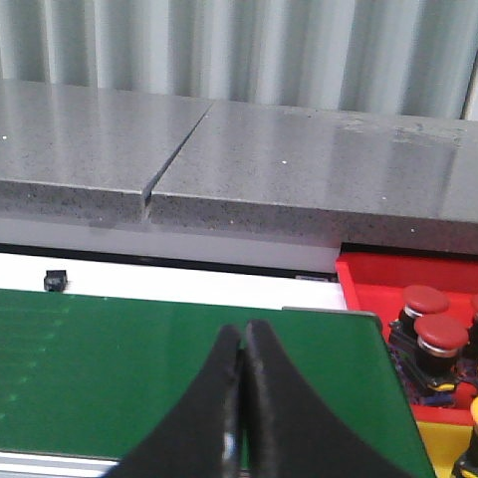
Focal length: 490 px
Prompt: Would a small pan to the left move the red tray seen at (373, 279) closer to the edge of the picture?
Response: yes

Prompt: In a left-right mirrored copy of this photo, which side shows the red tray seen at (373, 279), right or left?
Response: left

